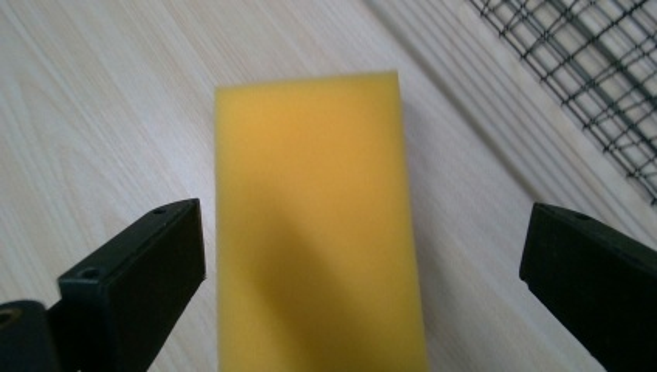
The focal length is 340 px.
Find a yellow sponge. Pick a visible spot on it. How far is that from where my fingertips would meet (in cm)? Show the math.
Where the fingertips would meet: pixel (354, 205), depth: about 11.2 cm
Yellow sponge: pixel (318, 292), depth: about 11.4 cm
Forward = object depth - fingertip depth = 11.4 - 11.2 = 0.2 cm
Right of the fingertips: about -1.2 cm
Down from the fingertips: about 2.9 cm
Straight-line distance = sqrt(forward^2 + right^2 + down^2) = sqrt(0.2^2 + (-1.2)^2 + 2.9^2) = 3.1 cm
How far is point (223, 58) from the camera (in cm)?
16.1
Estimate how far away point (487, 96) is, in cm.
14.8
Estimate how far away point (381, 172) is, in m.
0.12
